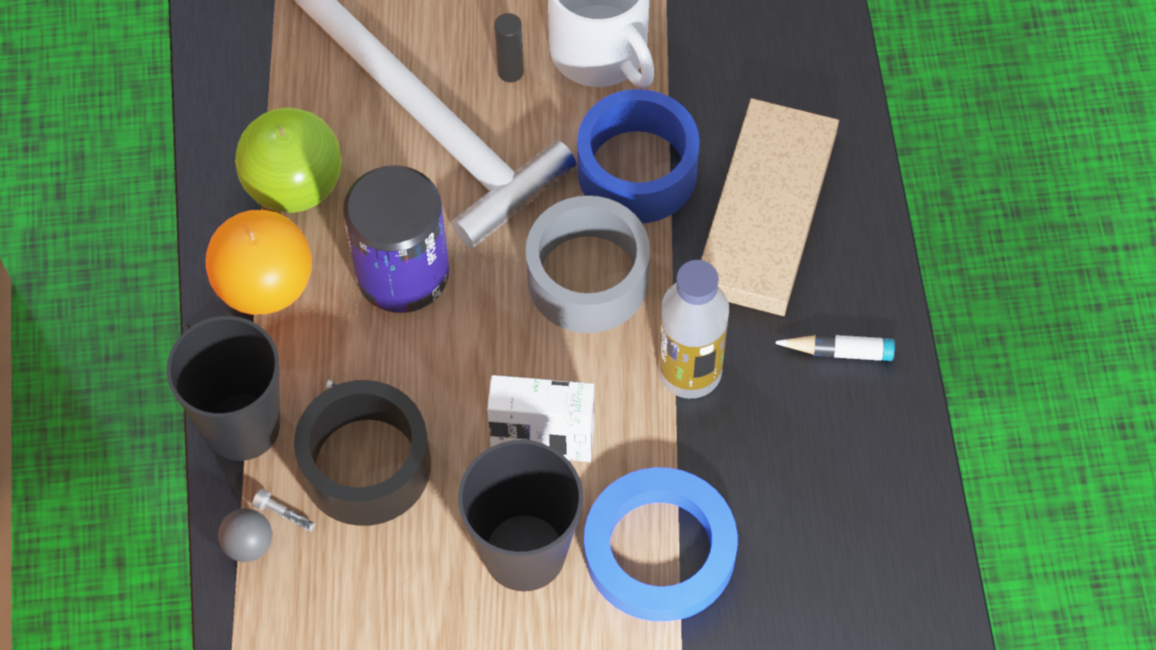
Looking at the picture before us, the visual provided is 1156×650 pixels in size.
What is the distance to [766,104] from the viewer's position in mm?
1894

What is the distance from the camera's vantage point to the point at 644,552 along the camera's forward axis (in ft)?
5.73

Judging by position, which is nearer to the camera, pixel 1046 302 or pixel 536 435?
pixel 536 435

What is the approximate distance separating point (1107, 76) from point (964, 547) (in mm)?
1064

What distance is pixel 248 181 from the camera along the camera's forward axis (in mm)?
1830

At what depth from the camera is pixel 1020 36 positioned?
2684mm

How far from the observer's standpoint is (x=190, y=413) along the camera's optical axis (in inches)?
66.86

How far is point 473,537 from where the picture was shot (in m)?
1.64

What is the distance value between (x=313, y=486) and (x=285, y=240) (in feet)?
0.65

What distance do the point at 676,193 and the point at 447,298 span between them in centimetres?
19.9

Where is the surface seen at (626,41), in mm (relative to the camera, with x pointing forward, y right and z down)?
(1880, 39, -227)

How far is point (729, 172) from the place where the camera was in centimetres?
186.5

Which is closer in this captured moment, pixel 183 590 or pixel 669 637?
pixel 669 637

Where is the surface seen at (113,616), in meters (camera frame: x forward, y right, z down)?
(2.378, -0.472, 0.296)

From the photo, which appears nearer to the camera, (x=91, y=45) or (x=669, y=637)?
(x=669, y=637)

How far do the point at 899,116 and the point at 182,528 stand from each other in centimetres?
91.7

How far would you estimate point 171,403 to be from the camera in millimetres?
2483

